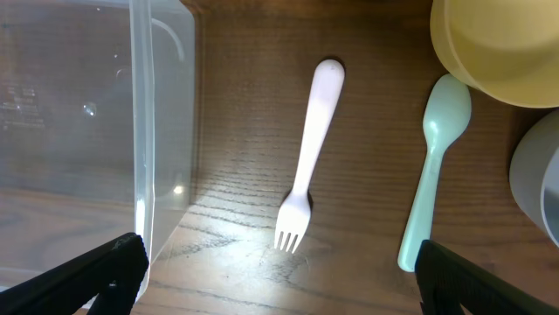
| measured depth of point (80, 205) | 24.6 cm |
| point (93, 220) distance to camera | 24.9 cm |
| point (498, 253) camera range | 23.1 cm |
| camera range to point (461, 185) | 22.1 cm |
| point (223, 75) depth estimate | 21.5 cm |
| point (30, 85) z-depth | 22.5 cm |
